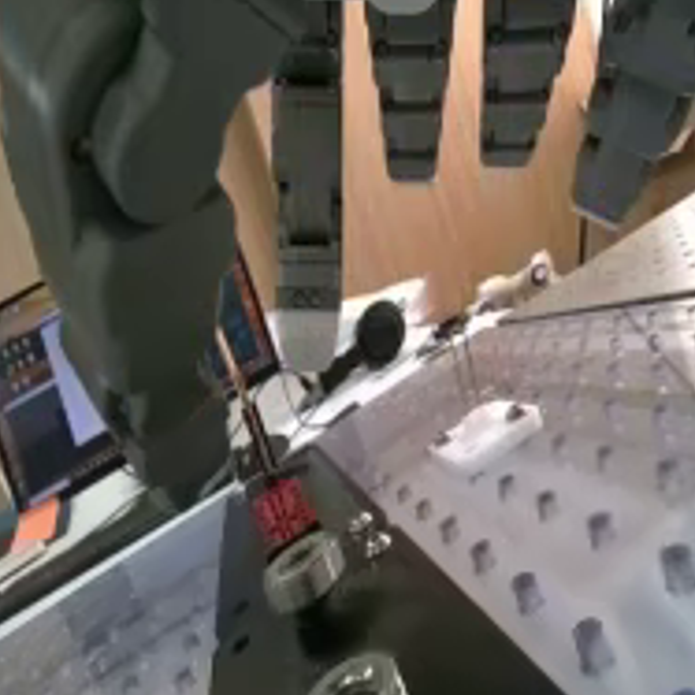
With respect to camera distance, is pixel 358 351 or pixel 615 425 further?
pixel 358 351

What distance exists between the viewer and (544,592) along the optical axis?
120 mm

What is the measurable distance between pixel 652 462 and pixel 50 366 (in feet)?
3.58

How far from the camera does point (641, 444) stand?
15.3 centimetres

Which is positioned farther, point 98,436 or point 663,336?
point 98,436

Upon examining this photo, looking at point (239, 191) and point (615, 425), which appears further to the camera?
point (239, 191)

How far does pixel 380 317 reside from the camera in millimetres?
1034

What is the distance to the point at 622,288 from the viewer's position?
1.089 feet

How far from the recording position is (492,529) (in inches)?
6.17

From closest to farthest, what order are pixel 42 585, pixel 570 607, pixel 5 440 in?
pixel 570 607, pixel 42 585, pixel 5 440

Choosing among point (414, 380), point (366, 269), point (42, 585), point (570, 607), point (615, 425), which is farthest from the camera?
point (366, 269)

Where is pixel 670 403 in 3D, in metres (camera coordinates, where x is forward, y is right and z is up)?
(0.165, 0.109, -0.014)

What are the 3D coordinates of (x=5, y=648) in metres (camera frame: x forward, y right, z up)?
(0.351, -0.231, -0.154)

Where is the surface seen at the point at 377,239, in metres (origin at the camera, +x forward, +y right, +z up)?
(2.558, 0.151, 0.406)

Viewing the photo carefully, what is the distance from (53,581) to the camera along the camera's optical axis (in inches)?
31.42

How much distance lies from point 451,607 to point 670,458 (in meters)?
0.07

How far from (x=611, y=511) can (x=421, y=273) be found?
2.53 meters

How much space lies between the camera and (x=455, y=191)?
8.876 feet

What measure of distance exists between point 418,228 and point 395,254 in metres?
0.17

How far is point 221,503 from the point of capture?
1.273 feet

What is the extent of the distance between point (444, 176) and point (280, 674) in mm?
2714

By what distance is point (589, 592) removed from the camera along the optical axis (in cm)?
11.2

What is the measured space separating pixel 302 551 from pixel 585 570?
76mm
